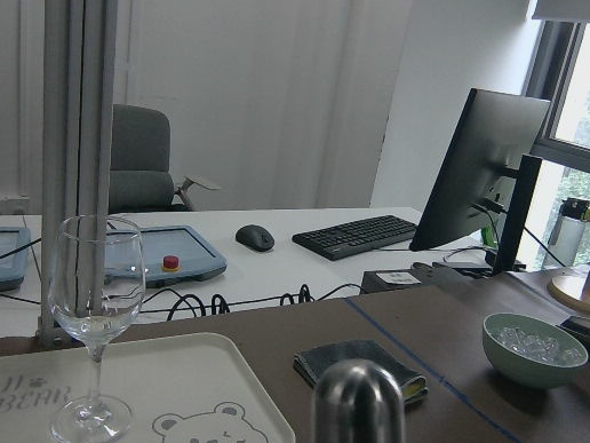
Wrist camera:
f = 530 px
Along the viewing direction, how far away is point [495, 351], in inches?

26.6

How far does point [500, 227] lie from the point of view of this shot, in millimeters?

1301

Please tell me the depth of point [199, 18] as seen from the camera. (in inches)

102.1

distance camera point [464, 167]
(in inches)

39.3

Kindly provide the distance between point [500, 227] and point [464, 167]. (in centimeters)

37.5

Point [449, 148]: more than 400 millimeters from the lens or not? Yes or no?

Yes.

